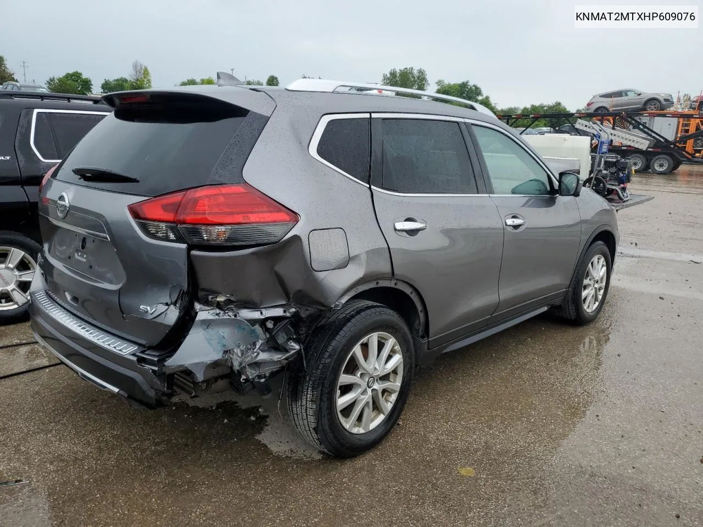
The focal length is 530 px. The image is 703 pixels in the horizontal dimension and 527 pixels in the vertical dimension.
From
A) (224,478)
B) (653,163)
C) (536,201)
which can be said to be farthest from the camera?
(653,163)

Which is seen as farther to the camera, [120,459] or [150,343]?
[120,459]

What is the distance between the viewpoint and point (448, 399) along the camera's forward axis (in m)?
3.41

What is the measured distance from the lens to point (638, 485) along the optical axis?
262cm

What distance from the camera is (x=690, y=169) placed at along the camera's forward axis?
1018 inches

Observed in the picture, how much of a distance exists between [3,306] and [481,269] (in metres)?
3.75

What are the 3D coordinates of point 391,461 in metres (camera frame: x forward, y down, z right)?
(2.76, 1.02, 0.21)

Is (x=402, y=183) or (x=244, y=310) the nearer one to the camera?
(x=244, y=310)

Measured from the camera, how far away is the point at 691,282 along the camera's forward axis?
20.2 ft

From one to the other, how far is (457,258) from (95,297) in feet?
6.17

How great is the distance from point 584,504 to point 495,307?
4.34 ft

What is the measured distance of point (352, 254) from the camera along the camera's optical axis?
247cm

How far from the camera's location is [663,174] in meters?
22.6

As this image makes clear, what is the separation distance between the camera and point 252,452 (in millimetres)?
2797

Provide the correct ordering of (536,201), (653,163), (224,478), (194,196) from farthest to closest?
1. (653,163)
2. (536,201)
3. (224,478)
4. (194,196)

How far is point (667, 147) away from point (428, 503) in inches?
961

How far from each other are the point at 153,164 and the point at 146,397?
3.34 ft

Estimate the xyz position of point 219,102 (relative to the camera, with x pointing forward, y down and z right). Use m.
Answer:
(2.37, -0.71, -0.58)

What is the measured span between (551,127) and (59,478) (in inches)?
1080

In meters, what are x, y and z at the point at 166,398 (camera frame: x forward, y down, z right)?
(2.24, 0.57, -0.78)

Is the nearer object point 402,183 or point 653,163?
point 402,183

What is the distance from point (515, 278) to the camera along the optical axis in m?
3.59

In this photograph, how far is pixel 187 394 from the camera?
7.34 ft
